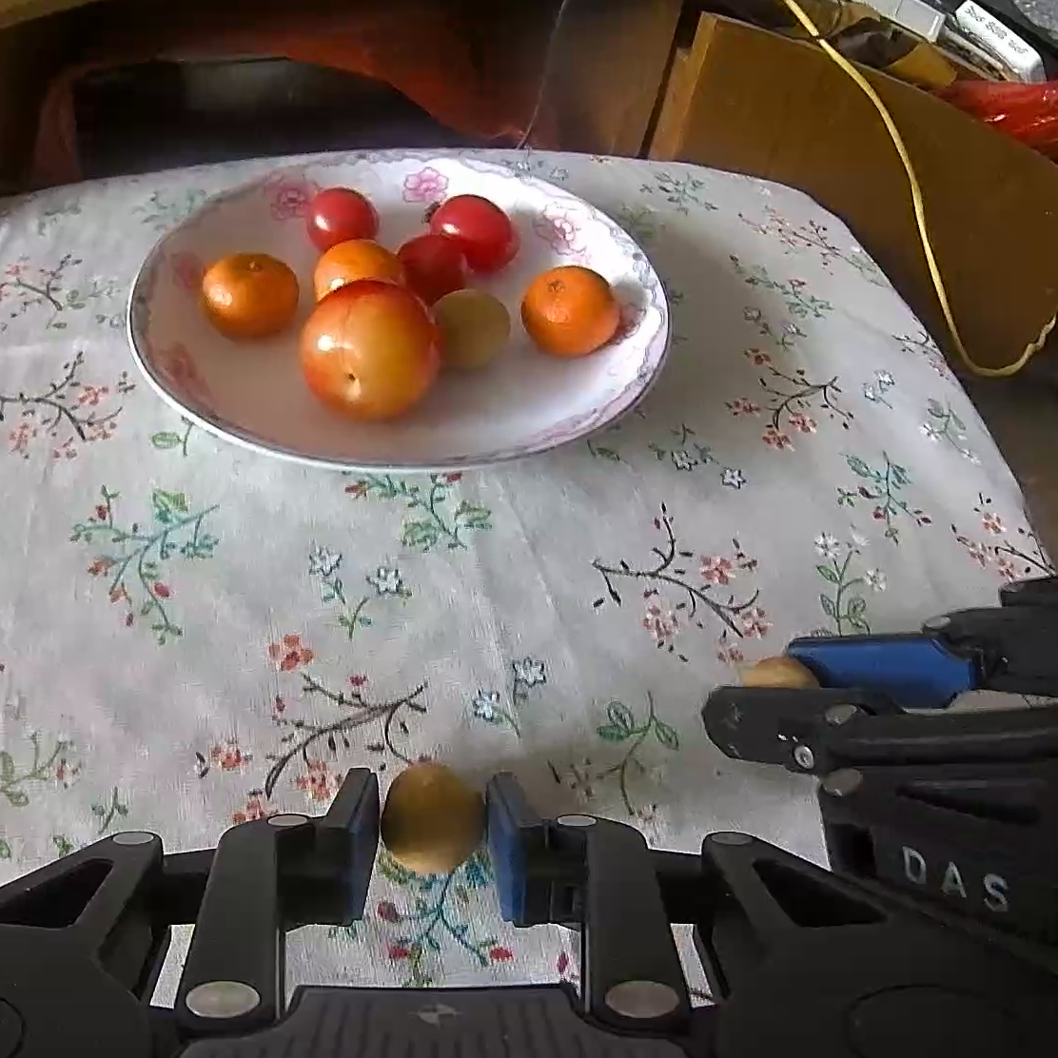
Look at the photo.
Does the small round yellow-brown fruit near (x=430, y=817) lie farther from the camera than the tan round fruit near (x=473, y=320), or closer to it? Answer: closer
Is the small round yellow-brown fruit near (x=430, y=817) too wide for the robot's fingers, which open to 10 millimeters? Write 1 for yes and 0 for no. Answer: 1
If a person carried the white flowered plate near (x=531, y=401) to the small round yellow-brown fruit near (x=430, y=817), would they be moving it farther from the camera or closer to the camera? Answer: closer
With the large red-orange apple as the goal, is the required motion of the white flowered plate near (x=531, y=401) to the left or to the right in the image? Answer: left
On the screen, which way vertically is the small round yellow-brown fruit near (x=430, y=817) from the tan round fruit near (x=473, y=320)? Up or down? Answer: down
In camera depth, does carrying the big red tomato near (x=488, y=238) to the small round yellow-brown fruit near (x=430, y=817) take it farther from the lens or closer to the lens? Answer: closer
